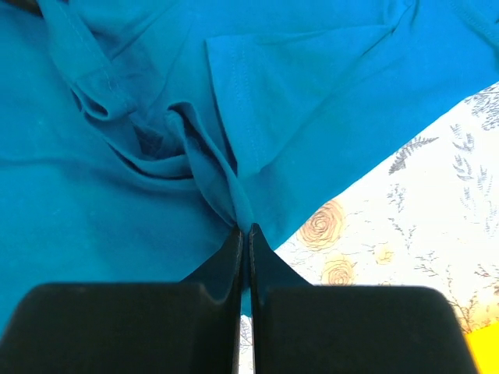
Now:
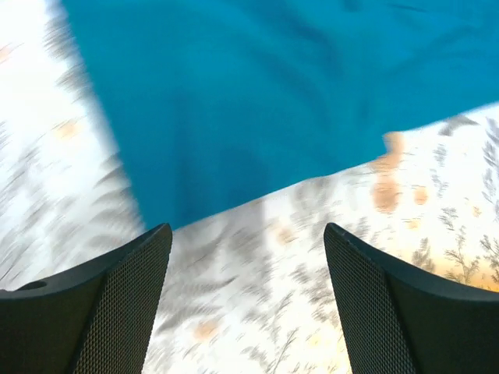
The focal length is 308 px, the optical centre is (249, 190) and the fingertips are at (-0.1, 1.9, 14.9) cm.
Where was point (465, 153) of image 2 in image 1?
[429, 180]
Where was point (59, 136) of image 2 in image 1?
out of view
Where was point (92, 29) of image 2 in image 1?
out of view
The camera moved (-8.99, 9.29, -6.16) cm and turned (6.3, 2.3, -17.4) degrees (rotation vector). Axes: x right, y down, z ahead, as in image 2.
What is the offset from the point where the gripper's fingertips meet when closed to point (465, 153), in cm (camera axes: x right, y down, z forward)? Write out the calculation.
In image 1: (429, 180)
Lens distortion: small
Corrected for the turn = (429, 180) rotated by (-6.3, -2.3, 17.4) degrees = (405, 265)
Disparity in y = 265 - 153 = 112 px
Pixels from centre = 265 - 190 = 75 px
Depth = (focal length * move down - pixels from centre * move ahead) / disparity = (308 * 9.29 - 75 * (-6.16)) / 112 = (2861.32 - (-462)) / 112 = 3323.32 / 112 = 29.7 cm
Right of the camera ~ 21.2 cm
Down from the camera ~ -3.6 cm
Offset = (right, down, depth) - fingertips = (21.2, -3.6, 29.7) - (-0.1, 1.9, 14.9) = (21.3, -5.5, 14.8) cm
Between the fingers? no
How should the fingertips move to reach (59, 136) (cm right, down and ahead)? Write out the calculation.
In image 1: out of view, so can't triangulate
Depth by eye ~ 20.6 cm
Right of the camera ~ -12.9 cm
Down from the camera ~ -3.6 cm
Offset = (right, down, depth) - fingertips = (-12.9, -3.6, 20.6) - (-0.1, 1.9, 14.9) = (-12.8, -5.5, 5.7) cm
Between the fingers? no
